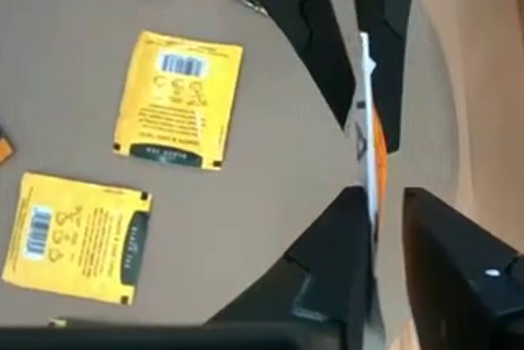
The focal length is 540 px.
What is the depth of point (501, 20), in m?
0.337
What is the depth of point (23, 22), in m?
0.322
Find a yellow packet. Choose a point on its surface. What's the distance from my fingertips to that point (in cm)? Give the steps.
Where the fingertips would meet: pixel (394, 216), depth ≈ 10.9 cm
Yellow packet: pixel (81, 221), depth ≈ 30.9 cm
Ahead = object depth − fingertip depth = 30.9 − 10.9 = 20.0 cm
Right of the fingertips ≈ -16.3 cm
Down from the fingertips ≈ 3.7 cm
Total distance = √(ahead² + right² + down²) = √(20.0² + (-16.3)² + 3.7²) = 26.1 cm
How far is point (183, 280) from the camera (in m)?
0.314
